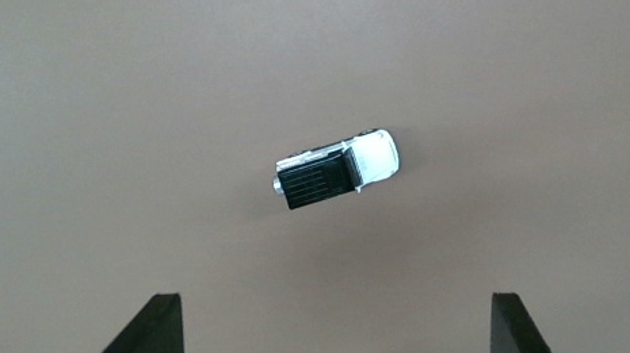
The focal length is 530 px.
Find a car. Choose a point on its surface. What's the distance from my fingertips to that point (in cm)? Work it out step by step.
Where the fingertips would meet: at (338, 304), depth: about 16.4 cm
Car: at (323, 173), depth: about 52.4 cm
Forward = object depth - fingertip depth = 52.4 - 16.4 = 36.0 cm
Right of the fingertips: about -3.8 cm
Down from the fingertips: about 0.5 cm
Straight-line distance = sqrt(forward^2 + right^2 + down^2) = sqrt(36.0^2 + (-3.8)^2 + 0.5^2) = 36.2 cm
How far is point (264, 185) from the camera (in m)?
0.58
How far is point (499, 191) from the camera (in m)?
0.58
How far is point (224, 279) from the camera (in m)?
0.59
